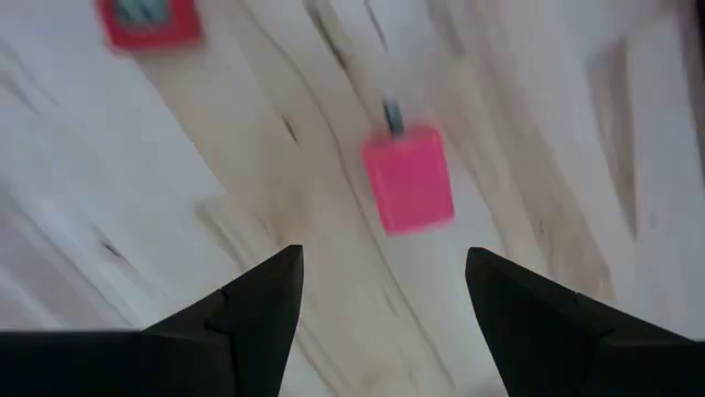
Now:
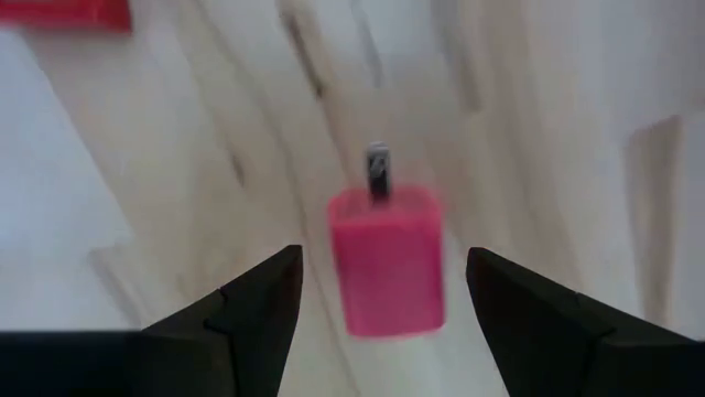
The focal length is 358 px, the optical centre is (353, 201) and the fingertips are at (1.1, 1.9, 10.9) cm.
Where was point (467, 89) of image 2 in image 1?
[453, 44]
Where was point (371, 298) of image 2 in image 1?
[400, 203]
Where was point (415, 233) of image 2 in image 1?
[427, 155]
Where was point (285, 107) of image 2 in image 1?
[319, 78]
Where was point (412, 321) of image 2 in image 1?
[431, 214]
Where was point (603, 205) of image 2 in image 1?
[573, 117]
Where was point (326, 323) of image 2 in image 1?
[367, 232]
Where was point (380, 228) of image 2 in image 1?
[400, 156]
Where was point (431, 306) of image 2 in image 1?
[443, 202]
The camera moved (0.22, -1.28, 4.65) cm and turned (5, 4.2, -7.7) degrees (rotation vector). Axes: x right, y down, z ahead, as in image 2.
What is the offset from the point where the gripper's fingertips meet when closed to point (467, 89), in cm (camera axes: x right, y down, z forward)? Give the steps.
Match in image 1: (453, 44)
Lens distortion: small
Without the rotation = (453, 44) rotated by (-5, -4.2, 7.7) degrees = (440, 95)
Disparity in x = 440 − 467 = -27 px
Pixels from centre = 440 − 353 = 87 px
Depth = (focal length × move right − pixels from centre × move ahead) / disparity = (358 × 0.22 − 87 × 4.65) / (-27) = (78.76 − 404.55) / (-27) = -325.79 / (-27) = 12.1 cm
Right of the camera = (x − centre x) × depth / focal length = (467 − 353) × 12.1 / 358 = 3.9 cm
Down from the camera = (y − centre y) × depth / focal length = (89 − 201) × 12.1 / 358 = -3.8 cm
From the fingertips = (right, down, depth) − fingertips = (3.9, -3.8, 12.1) − (1.1, 1.9, 10.9) = (2.8, -5.7, 1.2) cm
Between the fingers? no
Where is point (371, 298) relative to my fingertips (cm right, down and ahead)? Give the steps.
Match in image 1: (400, 203)
Lens distortion: small
Without the rotation = (400, 203) rotated by (-5, -4.2, 7.7) degrees = (371, 239)
Disparity in y = 239 − 298 = -59 px
Pixels from centre = 239 − 201 = 38 px
Depth = (focal length × move down − pixels from centre × move ahead) / disparity = (358 × (-1.28) − 38 × 4.65) / (-59) = (-458.24 − 176.7) / (-59) = -634.94 / (-59) = 10.8 cm
Right of the camera = (x − centre x) × depth / focal length = (371 − 353) × 10.8 / 358 = 0.5 cm
Down from the camera = (y − centre y) × depth / focal length = (298 − 201) × 10.8 / 358 = 2.9 cm
From the fingertips = (right, down, depth) − fingertips = (0.5, 2.9, 10.8) − (1.1, 1.9, 10.9) = (-0.6, 1.0, -0.1) cm
Between the fingers? yes
